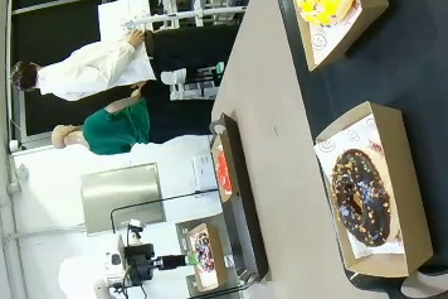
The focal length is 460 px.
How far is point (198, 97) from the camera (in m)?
3.12
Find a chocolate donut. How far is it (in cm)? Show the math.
Position in the image: (363, 198)
Edge pixels: (344, 151), (378, 245)
Apparent size = √((378 - 344)² + (245 - 151)²) = 100 px
Actual size ≈ 9.2 cm
Distance = focal length · actual size / apparent size = 460 · 9.2 / 100 = 42.3 cm
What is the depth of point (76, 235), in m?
4.04
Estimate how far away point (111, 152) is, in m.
2.89
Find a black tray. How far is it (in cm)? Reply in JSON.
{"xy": [420, 62], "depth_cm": 33.5}
